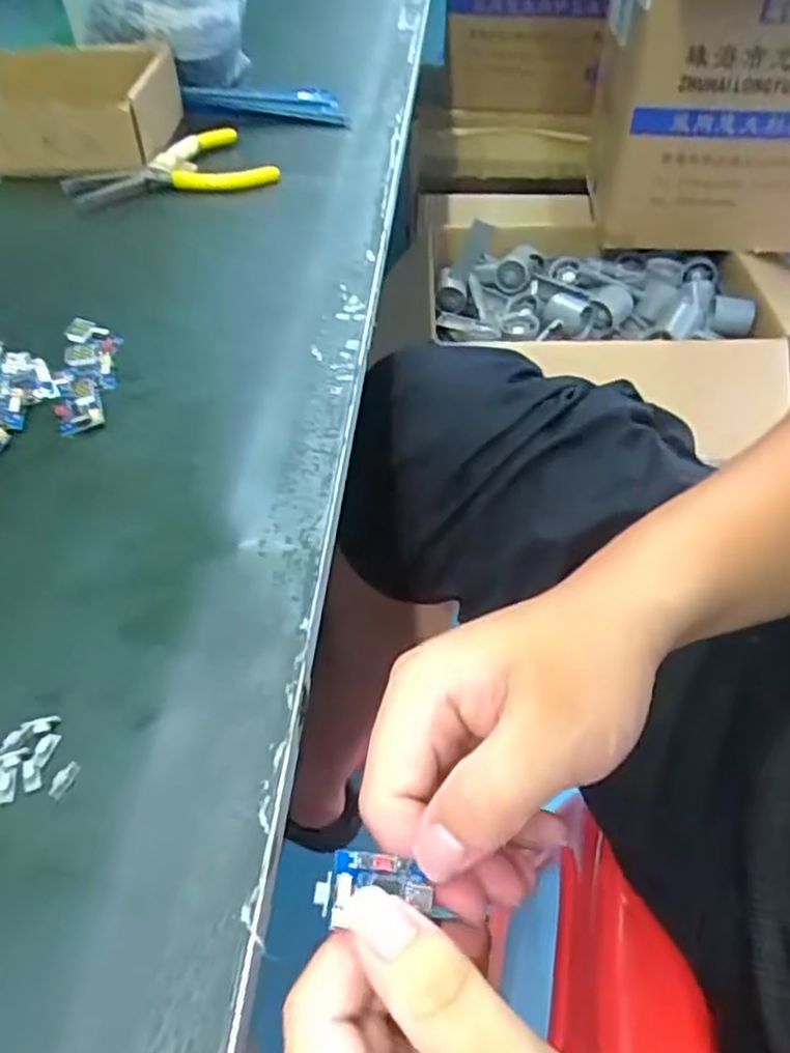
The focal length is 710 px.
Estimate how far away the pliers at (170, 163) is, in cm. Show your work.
Edges: (67, 196), (276, 166)
Actual size across the line of sight ≈ 16.5 cm
Size in the image = sqrt((276 - 67)^2 + (196 - 166)^2) = 211 px
Distance = focal length * actual size / size in the image = 710 * 16.5 / 211 = 55.5 cm
